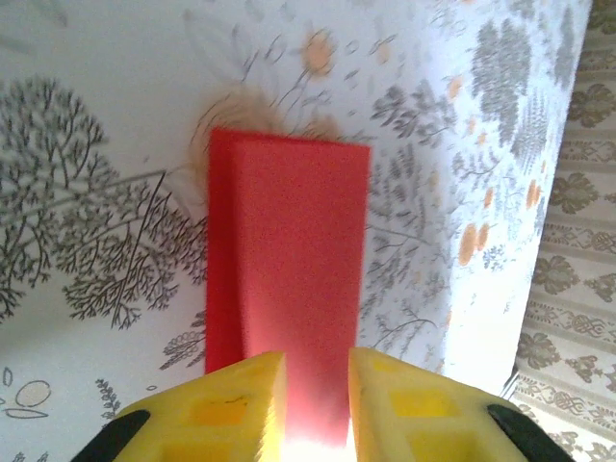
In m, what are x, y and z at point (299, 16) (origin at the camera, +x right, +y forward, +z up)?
(-0.004, 0.139, 0.080)

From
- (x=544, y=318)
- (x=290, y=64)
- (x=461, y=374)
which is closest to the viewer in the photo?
(x=290, y=64)

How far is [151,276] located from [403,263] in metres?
0.169

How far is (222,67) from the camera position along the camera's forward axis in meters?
0.119

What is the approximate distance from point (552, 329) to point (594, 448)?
0.193m

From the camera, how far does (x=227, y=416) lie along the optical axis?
74mm

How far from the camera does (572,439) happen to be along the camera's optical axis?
626mm

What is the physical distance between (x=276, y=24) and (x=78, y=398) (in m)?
0.135

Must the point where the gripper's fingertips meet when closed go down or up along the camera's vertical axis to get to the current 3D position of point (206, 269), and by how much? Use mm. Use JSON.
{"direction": "up", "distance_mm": 21}

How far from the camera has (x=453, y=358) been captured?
367mm

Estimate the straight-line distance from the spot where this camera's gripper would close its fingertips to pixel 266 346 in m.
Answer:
0.061

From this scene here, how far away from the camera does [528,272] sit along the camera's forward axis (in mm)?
570

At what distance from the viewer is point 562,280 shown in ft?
2.034

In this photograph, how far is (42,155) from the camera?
0.088 m

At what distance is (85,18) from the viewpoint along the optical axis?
0.089 meters

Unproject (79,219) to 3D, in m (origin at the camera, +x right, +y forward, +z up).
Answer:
(-0.060, 0.097, 0.003)

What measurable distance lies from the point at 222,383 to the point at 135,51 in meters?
0.087

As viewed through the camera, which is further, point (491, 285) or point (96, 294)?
point (491, 285)

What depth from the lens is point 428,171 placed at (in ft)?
0.802

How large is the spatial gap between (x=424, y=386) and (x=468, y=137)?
10.07 inches

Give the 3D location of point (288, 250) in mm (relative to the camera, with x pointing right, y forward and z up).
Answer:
(-9, 147, -7)

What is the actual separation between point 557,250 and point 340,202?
0.611m

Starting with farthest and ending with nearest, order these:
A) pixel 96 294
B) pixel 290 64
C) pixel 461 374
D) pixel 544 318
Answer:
pixel 544 318 > pixel 461 374 > pixel 290 64 > pixel 96 294

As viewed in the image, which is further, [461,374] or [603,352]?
[603,352]

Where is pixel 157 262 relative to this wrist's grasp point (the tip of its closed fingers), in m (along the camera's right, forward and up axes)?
(-0.049, 0.022, 0.025)

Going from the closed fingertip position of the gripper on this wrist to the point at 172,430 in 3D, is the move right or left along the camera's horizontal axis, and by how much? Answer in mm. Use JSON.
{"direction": "left", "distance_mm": 24}

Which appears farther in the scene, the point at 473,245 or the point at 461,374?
the point at 461,374
